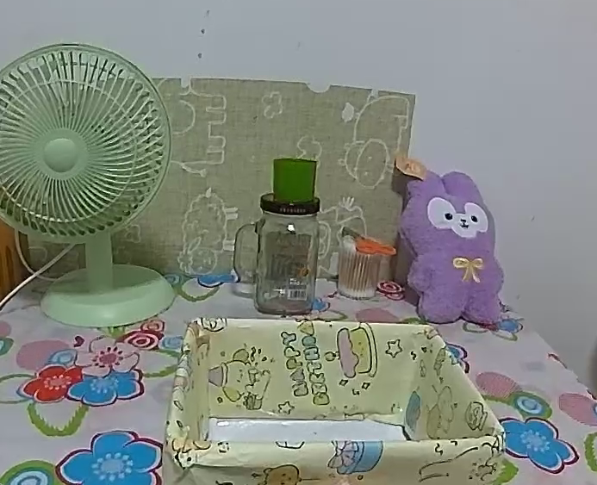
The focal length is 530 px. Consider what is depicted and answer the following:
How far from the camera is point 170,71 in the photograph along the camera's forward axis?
0.698 m

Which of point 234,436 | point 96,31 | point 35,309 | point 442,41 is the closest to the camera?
point 234,436

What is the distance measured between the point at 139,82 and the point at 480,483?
18.08 inches

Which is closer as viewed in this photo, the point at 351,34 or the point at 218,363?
the point at 218,363

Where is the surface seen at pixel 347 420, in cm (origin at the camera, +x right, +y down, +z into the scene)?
(4.3, 14.7, 42.4)

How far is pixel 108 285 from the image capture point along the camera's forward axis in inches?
25.39

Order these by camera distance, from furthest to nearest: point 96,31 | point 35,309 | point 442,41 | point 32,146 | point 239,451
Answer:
point 442,41 → point 96,31 → point 35,309 → point 32,146 → point 239,451

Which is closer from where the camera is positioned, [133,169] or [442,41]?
[133,169]

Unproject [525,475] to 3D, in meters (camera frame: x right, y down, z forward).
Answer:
(0.196, 0.184, 0.384)

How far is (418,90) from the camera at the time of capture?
0.743m

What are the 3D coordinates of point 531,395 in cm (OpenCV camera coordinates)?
(25.3, 15.2, 51.1)

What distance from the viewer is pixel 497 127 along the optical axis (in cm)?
77.0

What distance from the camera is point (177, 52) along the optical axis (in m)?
0.692

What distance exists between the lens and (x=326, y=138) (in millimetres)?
750

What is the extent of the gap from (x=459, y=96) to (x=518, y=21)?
0.547 ft

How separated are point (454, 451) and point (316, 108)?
1.837 ft

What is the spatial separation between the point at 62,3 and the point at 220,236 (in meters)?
0.419

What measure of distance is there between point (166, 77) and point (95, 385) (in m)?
0.437

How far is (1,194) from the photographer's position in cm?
50.0

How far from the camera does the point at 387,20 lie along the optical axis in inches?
27.97

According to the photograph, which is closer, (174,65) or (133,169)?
(133,169)

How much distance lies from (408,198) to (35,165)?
49.8cm

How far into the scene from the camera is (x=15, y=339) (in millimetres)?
537
